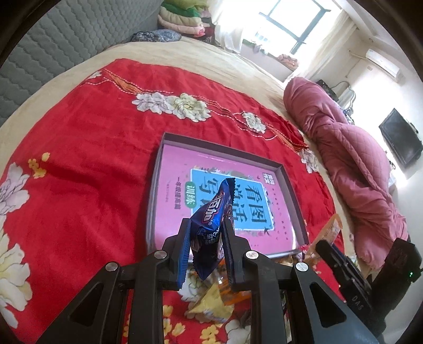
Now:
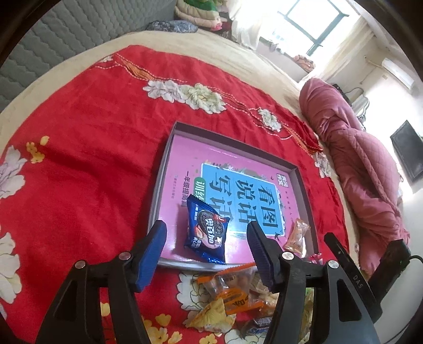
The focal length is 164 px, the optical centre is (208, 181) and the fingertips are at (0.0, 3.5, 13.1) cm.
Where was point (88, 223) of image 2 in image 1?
[92, 230]
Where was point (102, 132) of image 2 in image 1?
[98, 146]
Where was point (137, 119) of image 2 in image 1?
[129, 132]
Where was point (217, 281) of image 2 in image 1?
[212, 273]
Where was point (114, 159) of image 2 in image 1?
[111, 170]
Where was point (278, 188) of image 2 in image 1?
[265, 186]
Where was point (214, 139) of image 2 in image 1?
[201, 146]
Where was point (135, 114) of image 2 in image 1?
[127, 127]
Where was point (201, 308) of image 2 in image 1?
[199, 299]
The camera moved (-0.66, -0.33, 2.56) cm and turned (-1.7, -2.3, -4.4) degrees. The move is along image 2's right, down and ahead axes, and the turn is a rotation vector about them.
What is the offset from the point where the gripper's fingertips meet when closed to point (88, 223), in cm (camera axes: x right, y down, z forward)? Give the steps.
Same point in image 1: (92, 230)
Lens distortion: significant, but it mostly cancels in the depth
With the camera's turn undone = (92, 230) rotated by (1.7, 2.3, 4.4) degrees = (99, 215)
Shift in x = 99 - 88 = 11 px
Pixels from centre = 99 - 208 = -109 px
Depth = (focal length * move right - pixels from centre * move ahead) / shift = (164 * (-0.66) - (-109) * 2.56) / 11 = (-108.24 - (-279.04)) / 11 = 170.8 / 11 = 15.5 cm
Right of the camera ≈ -14.6 cm
Down from the camera ≈ 5.1 cm
Offset = (right, down, depth) - fingertips = (-14.6, 5.1, 15.5) - (0.0, 3.5, 13.1) = (-14.6, 1.6, 2.4) cm
Between the fingers? no
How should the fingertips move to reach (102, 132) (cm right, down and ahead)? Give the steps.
Same point in image 1: (98, 146)
Lens distortion: too large to triangulate
Depth by eye ≈ 20.7 cm
Right of the camera ≈ -16.4 cm
Down from the camera ≈ -7.7 cm
Offset = (right, down, depth) - fingertips = (-16.4, -7.7, 20.7) - (0.0, 3.5, 13.1) = (-16.4, -11.2, 7.6) cm
Between the fingers? no
